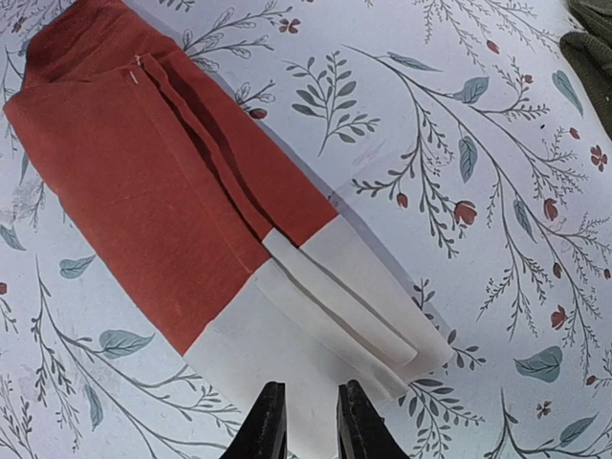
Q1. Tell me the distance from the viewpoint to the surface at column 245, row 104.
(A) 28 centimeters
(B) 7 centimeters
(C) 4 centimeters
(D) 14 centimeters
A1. D

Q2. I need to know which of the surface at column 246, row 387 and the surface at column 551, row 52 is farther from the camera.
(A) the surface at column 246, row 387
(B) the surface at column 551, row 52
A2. B

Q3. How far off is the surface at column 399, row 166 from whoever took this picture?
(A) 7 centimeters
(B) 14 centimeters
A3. B

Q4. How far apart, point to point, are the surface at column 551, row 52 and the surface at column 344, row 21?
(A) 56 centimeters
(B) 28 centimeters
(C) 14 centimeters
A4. C

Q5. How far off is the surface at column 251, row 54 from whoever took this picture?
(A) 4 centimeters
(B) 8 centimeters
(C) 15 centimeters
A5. C

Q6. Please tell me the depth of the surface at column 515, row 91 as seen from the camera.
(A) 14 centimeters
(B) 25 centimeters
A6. A

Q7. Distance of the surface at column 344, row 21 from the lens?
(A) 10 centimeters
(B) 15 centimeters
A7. B

